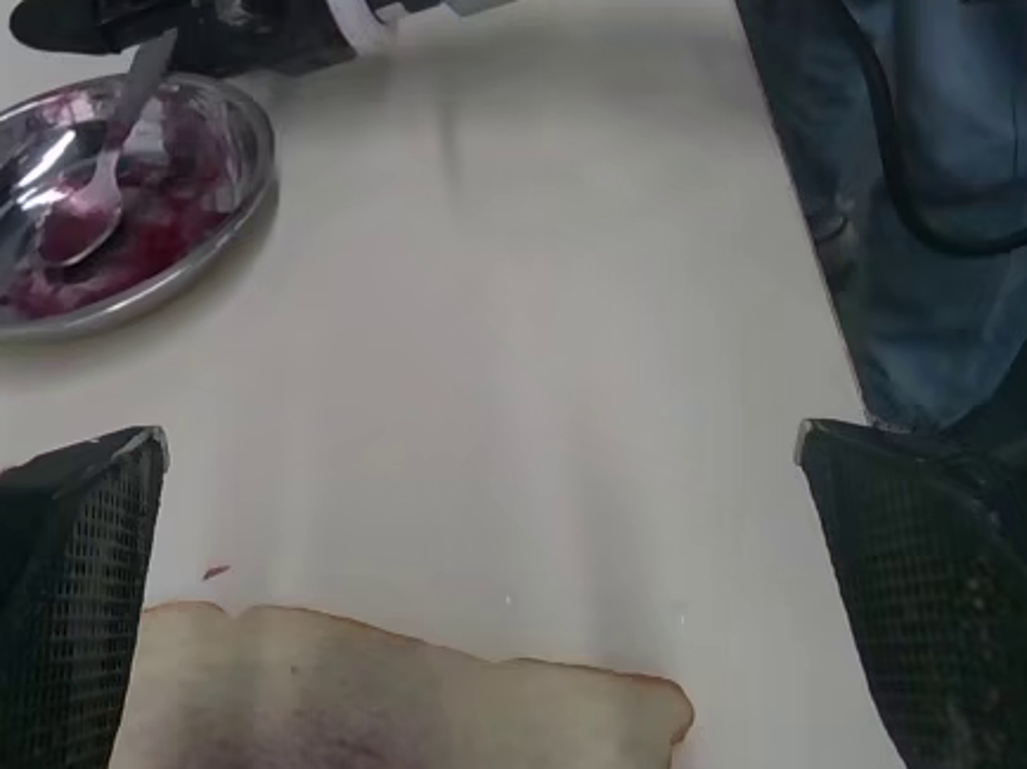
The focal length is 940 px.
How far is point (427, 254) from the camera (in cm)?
29.4
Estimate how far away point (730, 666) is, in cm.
19.5
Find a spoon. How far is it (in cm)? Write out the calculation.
Pixel: (81, 223)
Endpoints: (57, 265), (169, 62)
Size in pixels = √((169 - 57)² + (265 - 62)²) = 232 px
Real size ≈ 8.2 cm
Distance from the camera = focal length × real size / size in pixels = 940 × 8.2 / 232 = 33.2 cm
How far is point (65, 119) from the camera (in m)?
0.344
